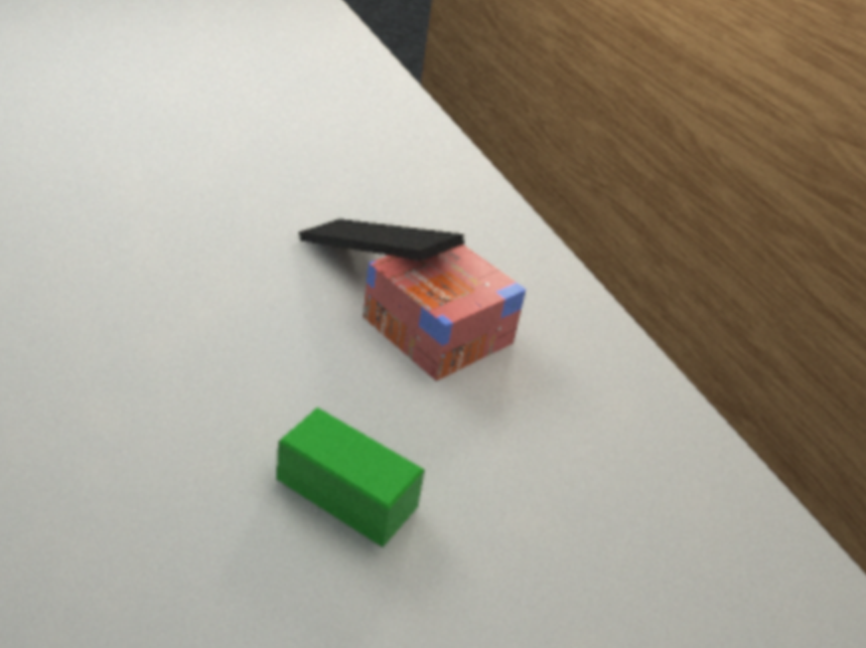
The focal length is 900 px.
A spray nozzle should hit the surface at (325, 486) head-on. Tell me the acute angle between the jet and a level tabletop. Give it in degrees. Around 0 deg.
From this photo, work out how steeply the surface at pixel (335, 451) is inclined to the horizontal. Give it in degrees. Around 0 deg.
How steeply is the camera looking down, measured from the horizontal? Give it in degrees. Around 38 deg.
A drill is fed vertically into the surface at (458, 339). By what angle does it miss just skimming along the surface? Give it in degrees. Around 0 deg.
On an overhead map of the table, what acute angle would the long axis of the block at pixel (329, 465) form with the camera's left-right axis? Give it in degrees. Around 32 deg.
